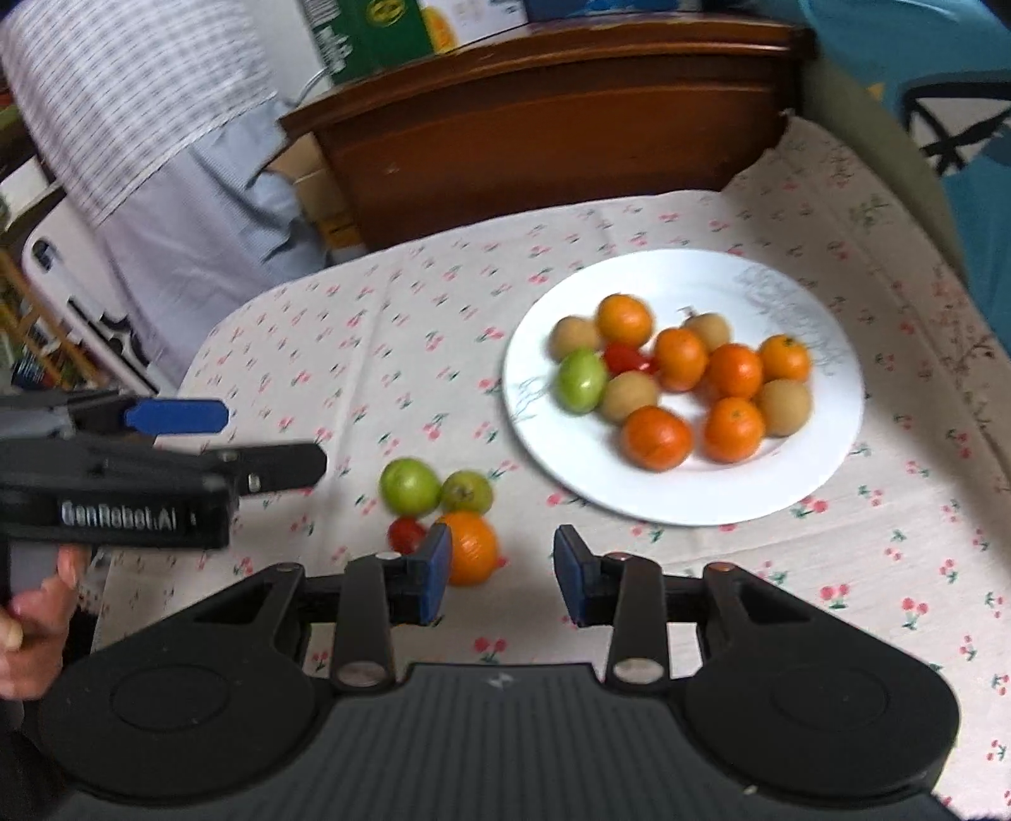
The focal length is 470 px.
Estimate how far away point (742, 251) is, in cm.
30.5
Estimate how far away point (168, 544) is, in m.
0.096
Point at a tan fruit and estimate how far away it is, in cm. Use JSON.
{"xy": [784, 403], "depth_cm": 19.2}
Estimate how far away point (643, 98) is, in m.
0.311
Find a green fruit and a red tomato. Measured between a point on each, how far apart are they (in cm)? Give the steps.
Green fruit: pixel (409, 485), depth ~ 22.0 cm
Red tomato: pixel (405, 534), depth ~ 21.7 cm
Gap in the image plane ~ 2.3 cm
Depth gap = 22.0 - 21.7 = 0.3 cm
Distance = sqrt(gap in the image plane**2 + depth gap**2) = sqrt(2.3**2 + 0.3**2) = 2.3 cm
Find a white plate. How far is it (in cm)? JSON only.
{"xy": [763, 303], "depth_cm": 25.6}
